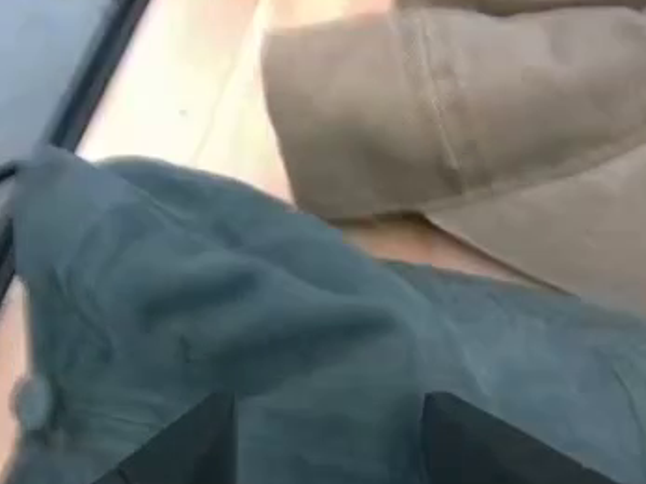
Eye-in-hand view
**Question:** Pushed sideways the short way to the frame's border, which border does the cloth at (x=201, y=291) hit, left or right?
**Answer:** left

**Question:** Scanning this image right to left, as in Arabic, would you reach the beige hat at (x=632, y=136) before or after the centre?
**Answer:** before

